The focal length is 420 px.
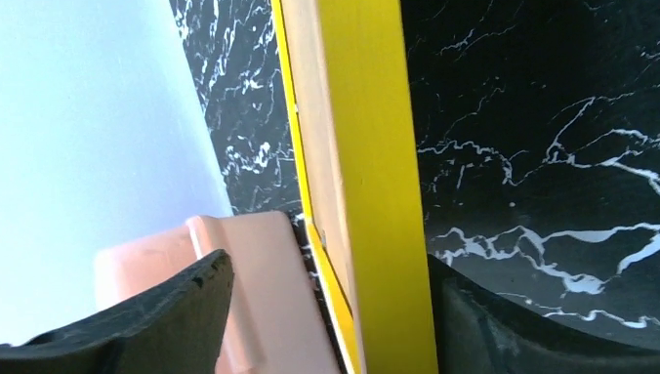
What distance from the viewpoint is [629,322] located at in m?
0.210

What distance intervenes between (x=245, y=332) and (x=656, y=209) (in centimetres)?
35.6

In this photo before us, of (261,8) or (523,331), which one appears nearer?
(523,331)

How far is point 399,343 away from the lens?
0.351 ft

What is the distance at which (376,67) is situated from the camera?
0.330 feet

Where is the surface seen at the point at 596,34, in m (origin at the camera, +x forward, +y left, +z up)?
(0.202, -0.126, 0.072)

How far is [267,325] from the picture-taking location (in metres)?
0.437

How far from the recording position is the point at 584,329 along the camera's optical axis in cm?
23.0

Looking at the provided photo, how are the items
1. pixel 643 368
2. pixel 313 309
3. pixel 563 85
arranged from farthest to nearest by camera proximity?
pixel 313 309 > pixel 563 85 > pixel 643 368

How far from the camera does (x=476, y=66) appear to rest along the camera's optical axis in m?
0.260

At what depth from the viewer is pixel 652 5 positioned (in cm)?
18.2

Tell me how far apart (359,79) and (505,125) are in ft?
0.585

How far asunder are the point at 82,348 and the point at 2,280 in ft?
2.015

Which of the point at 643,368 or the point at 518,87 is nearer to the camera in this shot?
the point at 643,368

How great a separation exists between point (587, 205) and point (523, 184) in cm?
3.7

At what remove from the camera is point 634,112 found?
194mm

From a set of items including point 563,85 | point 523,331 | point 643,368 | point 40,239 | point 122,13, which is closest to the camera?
point 643,368

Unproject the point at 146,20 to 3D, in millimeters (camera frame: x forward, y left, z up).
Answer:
(744, 318, 290)

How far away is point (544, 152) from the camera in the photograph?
0.233 meters

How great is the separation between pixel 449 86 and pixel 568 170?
0.093m

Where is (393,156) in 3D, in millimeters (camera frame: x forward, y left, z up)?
(104, -16, 7)

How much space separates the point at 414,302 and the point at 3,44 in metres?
0.757

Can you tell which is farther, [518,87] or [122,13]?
[122,13]
